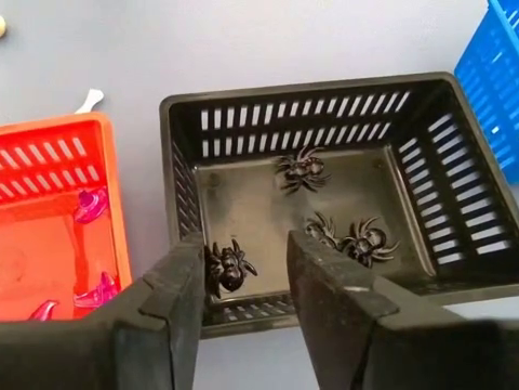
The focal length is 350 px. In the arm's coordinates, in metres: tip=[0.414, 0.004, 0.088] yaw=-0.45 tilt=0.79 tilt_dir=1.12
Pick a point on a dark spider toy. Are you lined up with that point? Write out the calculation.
Dark spider toy: pixel (227, 267)
Going straight down, the gripper lands at: (229, 298)
Gap right in the picture ≈ -0.001 m
Gap up in the picture ≈ 0.016 m
Picture right, in the arm's axes = (cos(yaw), sin(yaw)) = (cos(-0.45), sin(-0.45)) = (0.900, -0.435)
Picture up, in the arm's axes = (-sin(yaw), cos(yaw)) = (0.435, 0.900)
Move = gap right · picture right + gap up · picture up = -0.001 · (0.900, -0.435) + 0.016 · (0.435, 0.900) = (0.006, 0.015) m
Goal = tip + move = (0.414, 0.004) + (0.006, 0.015) = (0.420, 0.019) m
Distance to move = √(0.006² + 0.015²) = 0.016 m
Lined up (within 0.02 m)? 0.016 < 0.02, so yes
